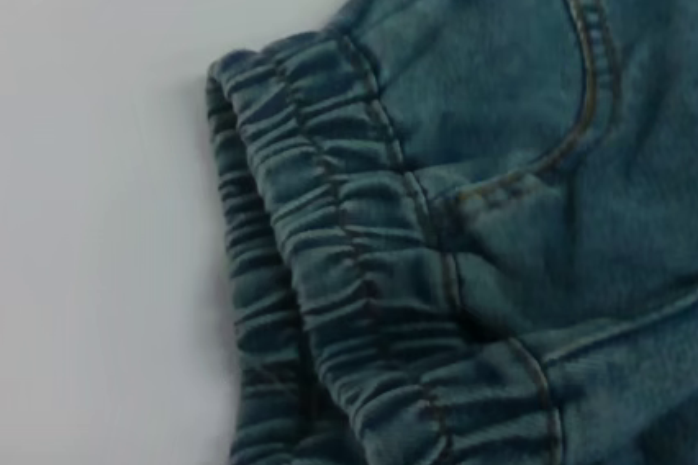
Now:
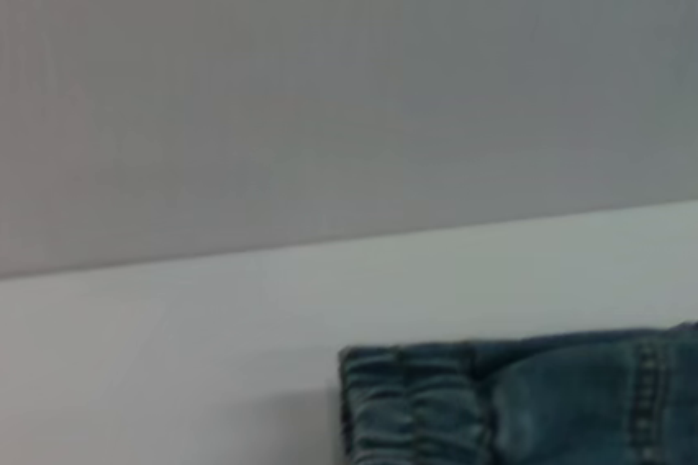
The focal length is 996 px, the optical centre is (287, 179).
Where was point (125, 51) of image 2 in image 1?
out of view
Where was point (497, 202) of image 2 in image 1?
out of view
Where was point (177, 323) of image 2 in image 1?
out of view
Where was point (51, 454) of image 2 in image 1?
out of view
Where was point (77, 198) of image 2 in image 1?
out of view
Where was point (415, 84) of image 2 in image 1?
out of view
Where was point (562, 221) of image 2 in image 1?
out of view
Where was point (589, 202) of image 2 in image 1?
out of view
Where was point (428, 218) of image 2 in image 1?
out of view
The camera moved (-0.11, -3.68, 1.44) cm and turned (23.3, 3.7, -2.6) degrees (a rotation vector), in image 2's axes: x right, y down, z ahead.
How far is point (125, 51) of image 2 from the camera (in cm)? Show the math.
Same point in image 1: out of view, so can't triangulate
Depth: about 33.3 cm
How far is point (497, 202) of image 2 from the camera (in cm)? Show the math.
Same point in image 1: out of view, so can't triangulate
Depth: about 42.0 cm
